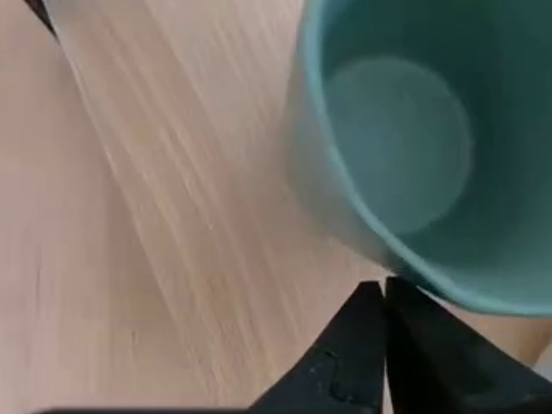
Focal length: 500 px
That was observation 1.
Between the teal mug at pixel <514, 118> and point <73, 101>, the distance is 7 inches.
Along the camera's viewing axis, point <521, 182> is 5 inches out.
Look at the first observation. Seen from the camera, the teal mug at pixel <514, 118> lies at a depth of 6 inches.
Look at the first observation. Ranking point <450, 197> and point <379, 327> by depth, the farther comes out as point <450, 197>.
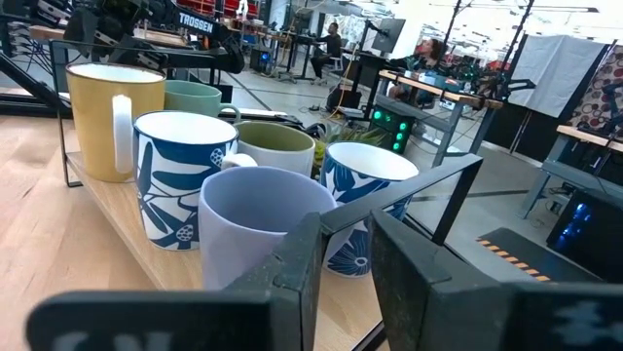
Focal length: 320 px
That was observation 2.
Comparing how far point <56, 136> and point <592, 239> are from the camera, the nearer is point <56, 136>.
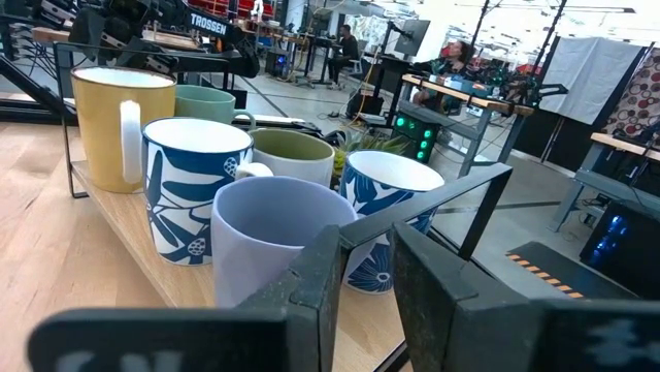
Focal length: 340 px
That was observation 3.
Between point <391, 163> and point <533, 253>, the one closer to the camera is point <391, 163>.
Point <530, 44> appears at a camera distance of 163 inches.
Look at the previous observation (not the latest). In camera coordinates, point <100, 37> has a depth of 19 inches.
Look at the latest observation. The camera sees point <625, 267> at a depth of 99 inches.
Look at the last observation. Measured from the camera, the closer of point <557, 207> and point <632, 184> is point <632, 184>.
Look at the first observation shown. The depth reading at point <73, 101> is 9 inches.
